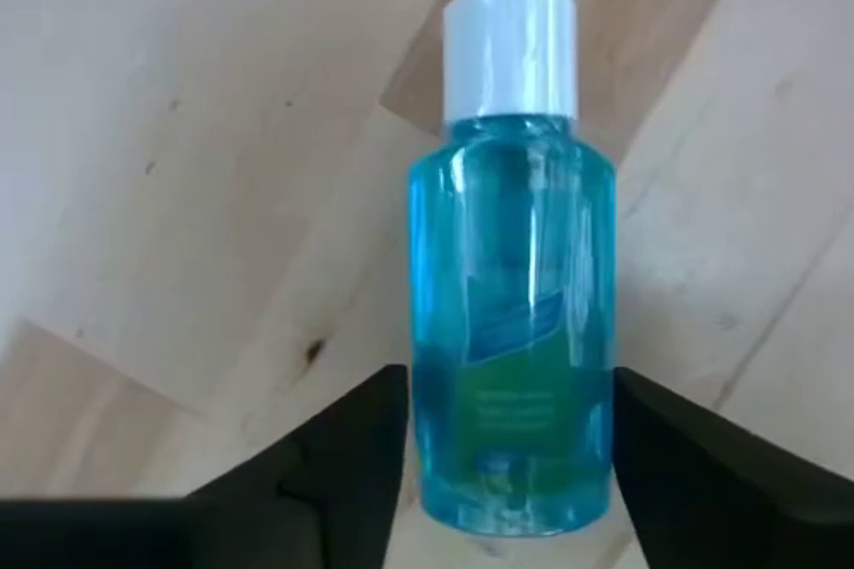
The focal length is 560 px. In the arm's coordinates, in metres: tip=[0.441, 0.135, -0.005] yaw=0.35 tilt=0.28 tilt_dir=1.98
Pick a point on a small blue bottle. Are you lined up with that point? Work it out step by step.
Small blue bottle: pixel (511, 189)
Going straight down, the gripper lands at: (507, 388)
Gap right in the picture ~ -0.001 m
Gap up in the picture ~ 0.035 m
Picture right, in the arm's axes = (cos(yaw), sin(yaw)) = (cos(0.35), sin(0.35)) = (0.939, 0.343)
Picture up, in the arm's axes = (-sin(yaw), cos(yaw)) = (-0.343, 0.939)
Move = gap right * picture right + gap up * picture up = -0.001 * (0.939, 0.343) + 0.035 * (-0.343, 0.939) = (-0.013, 0.033) m
Target = tip + move = (0.441, 0.135) + (-0.013, 0.033) = (0.428, 0.168) m
Length of the move = sqrt((-0.013)**2 + 0.033**2) = 0.035 m
Lined up (within 0.02 m)? 0.035 >= 0.02, so no
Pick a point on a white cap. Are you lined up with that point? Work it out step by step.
White cap: pixel (511, 60)
Going straight down, the gripper lands at: (507, 388)
Gap right in the picture ~ -0.001 m
Gap up in the picture ~ 0.055 m
Picture right, in the arm's axes = (cos(yaw), sin(yaw)) = (cos(0.35), sin(0.35)) = (0.939, 0.343)
Picture up, in the arm's axes = (-sin(yaw), cos(yaw)) = (-0.343, 0.939)
Move = gap right * picture right + gap up * picture up = -0.001 * (0.939, 0.343) + 0.055 * (-0.343, 0.939) = (-0.020, 0.051) m
Target = tip + move = (0.441, 0.135) + (-0.020, 0.051) = (0.421, 0.186) m
Length of the move = sqrt((-0.020)**2 + 0.051**2) = 0.055 m
Lined up (within 0.02 m)? 0.055 >= 0.02, so no
